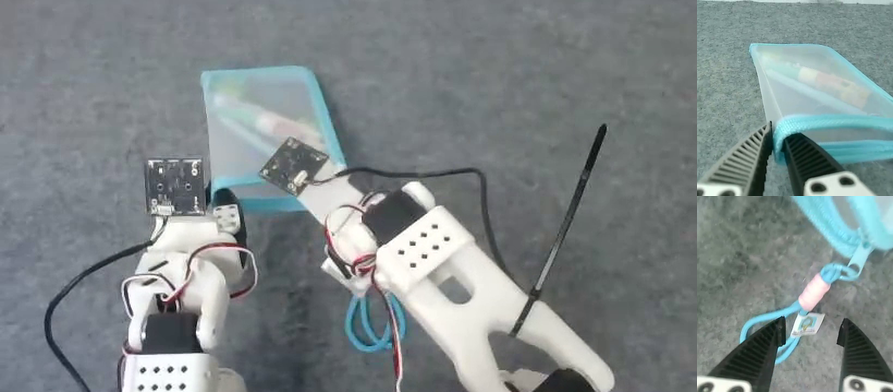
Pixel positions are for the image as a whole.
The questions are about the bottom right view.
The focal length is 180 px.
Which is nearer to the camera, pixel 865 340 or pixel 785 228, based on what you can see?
pixel 865 340

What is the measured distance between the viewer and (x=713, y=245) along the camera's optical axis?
0.164 m

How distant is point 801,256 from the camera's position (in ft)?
0.549

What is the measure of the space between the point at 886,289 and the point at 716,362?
18.5cm

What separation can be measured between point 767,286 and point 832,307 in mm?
67

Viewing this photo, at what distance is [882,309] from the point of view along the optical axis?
182mm

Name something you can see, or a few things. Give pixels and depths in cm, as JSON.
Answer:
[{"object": "small tag", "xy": [808, 323], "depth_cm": 18.3}, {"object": "zipper slider", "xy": [860, 255], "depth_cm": 16.0}, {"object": "pink bead", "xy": [813, 290], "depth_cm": 16.3}]

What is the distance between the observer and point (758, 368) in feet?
0.287

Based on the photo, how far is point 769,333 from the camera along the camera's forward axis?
0.113m

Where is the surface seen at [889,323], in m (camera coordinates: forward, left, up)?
(0.186, -0.096, -0.030)

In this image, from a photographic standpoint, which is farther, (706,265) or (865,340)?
(706,265)

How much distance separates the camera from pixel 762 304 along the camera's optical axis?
0.583 ft

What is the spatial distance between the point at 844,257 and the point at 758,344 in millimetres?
111

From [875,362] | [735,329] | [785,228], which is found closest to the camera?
[875,362]

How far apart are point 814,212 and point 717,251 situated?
0.296ft

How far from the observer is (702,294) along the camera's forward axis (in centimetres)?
17.4

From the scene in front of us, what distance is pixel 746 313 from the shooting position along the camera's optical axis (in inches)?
7.06

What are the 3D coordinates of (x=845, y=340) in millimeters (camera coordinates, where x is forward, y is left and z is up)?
(108, -29, -27)
